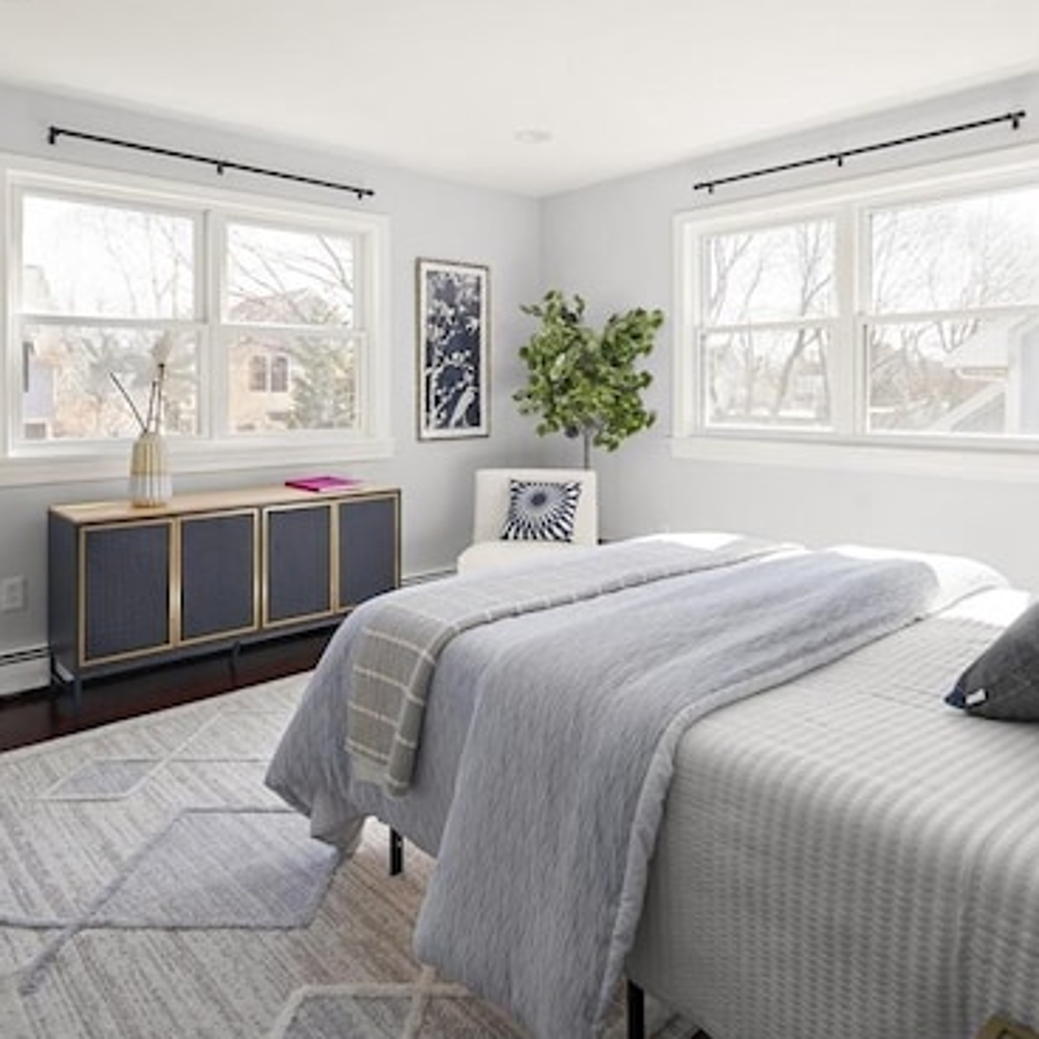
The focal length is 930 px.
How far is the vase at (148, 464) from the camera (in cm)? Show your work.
Edge pixels: (149, 429), (148, 508)
Physical size ≈ 33.0 cm
Size in pixels = √((149 − 148)² + (508 − 429)²) = 79 px
Distance = focal length × physical size / size in pixels = 930 × 33.0 / 79 = 388.5 cm
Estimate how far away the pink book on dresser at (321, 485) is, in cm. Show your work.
Edge pixels: (283, 484), (359, 484)
Physical size ≈ 37.7 cm
Size in pixels = 359 − 283 = 76 px
Distance = focal length × physical size / size in pixels = 930 × 37.7 / 76 = 461.3 cm
